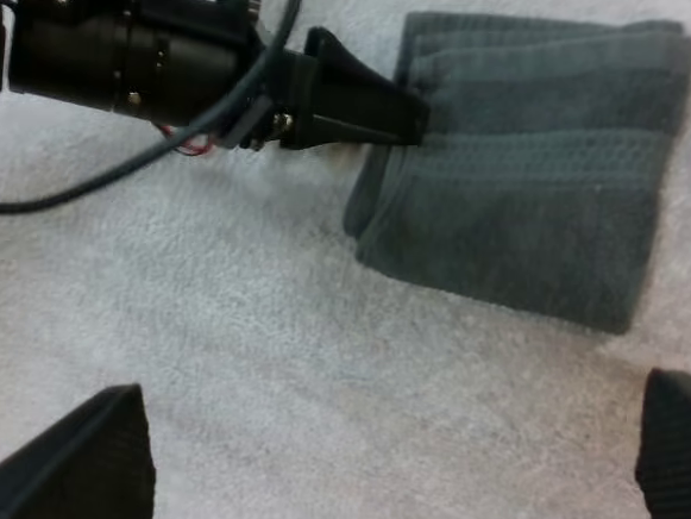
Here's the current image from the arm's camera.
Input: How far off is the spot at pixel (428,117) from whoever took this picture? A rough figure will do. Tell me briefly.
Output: Looks like 40 cm.
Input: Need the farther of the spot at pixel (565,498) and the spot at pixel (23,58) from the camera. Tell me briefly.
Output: The spot at pixel (565,498), I'd say.
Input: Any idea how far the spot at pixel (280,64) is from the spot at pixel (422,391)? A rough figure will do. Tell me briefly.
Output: I get 18 cm.
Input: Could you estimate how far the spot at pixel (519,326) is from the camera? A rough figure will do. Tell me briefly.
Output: I'd say 36 cm.
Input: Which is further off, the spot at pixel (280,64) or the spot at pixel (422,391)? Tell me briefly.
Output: The spot at pixel (422,391) is more distant.
